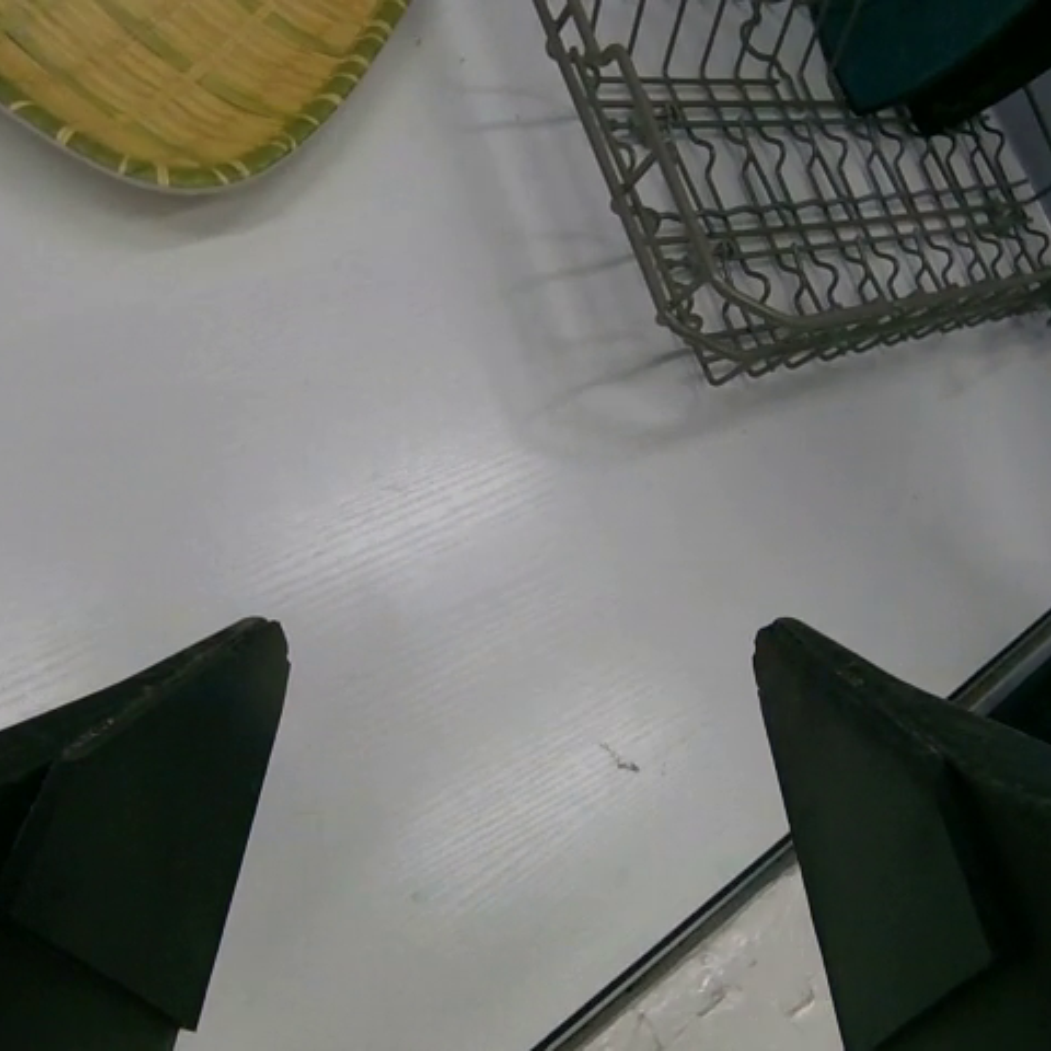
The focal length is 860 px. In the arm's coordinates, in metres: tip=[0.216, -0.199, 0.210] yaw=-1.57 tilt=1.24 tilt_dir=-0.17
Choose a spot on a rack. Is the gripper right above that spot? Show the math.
Rack: at (802, 231)
Going straight down, the gripper lands at: (310, 729)
Offset right in the picture ≈ 0.259 m
Offset up in the picture ≈ 0.295 m
Picture right, in the arm's axes = (cos(yaw), sin(yaw)) = (cos(-1.57), sin(-1.57)) = (0.001, -1.000)
Picture up, in the arm's axes = (-sin(yaw), cos(yaw)) = (1.000, 0.001)
Move = offset right × picture right + offset up × picture up = 0.259 × (0.001, -1.000) + 0.295 × (1.000, 0.001) = (0.295, -0.259) m
Target = tip + move = (0.216, -0.199) + (0.295, -0.259) = (0.511, -0.458) m
Distance to move = √(0.295² + (-0.259)²) = 0.393 m
Lined up (within 0.02 m)? 0.393 ≥ 0.02, so no
